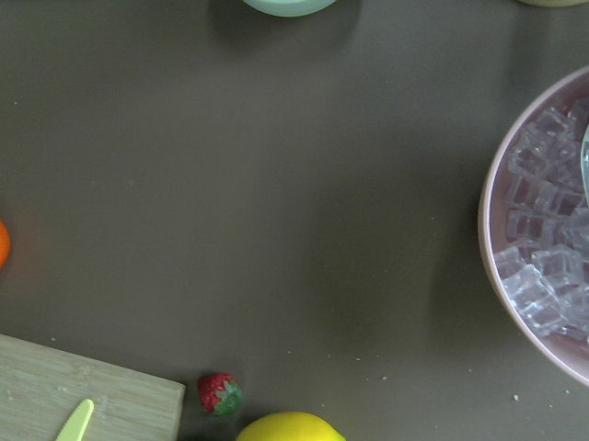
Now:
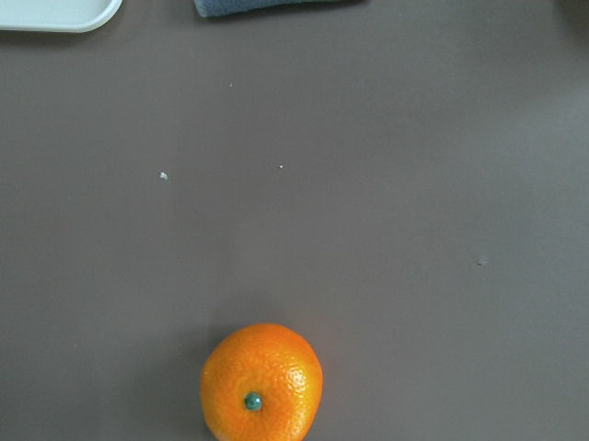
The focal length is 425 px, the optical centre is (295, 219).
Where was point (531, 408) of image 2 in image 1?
[143, 285]
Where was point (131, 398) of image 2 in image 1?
out of view
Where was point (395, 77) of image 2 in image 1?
[98, 47]
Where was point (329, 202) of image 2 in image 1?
[42, 130]
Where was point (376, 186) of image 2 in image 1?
[73, 123]
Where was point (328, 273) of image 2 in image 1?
[32, 180]
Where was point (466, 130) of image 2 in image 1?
[136, 89]
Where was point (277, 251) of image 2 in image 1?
[3, 161]
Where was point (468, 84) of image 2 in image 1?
[143, 57]
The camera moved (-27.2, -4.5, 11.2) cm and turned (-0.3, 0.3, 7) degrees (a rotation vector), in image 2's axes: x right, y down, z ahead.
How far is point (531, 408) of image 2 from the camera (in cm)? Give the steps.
Same point in image 1: (143, 285)
Lens distortion: small
Without the rotation = (143, 285) rotated by (0.3, -0.3, -7) degrees = (150, 301)
Disparity in x = 150 − 531 = -381 px
Pixels from centre = 150 − 295 = -145 px
Depth = (focal length × move right − pixels from centre × move ahead) / disparity = (425 × (-27.2) − (-145) × 11.2) / (-381) = (-11560 − (-1624)) / (-381) = -9936 / (-381) = 26.1 cm
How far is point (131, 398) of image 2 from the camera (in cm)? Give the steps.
Same point in image 1: out of view, so can't triangulate
Depth by eye ≈ 29.7 cm
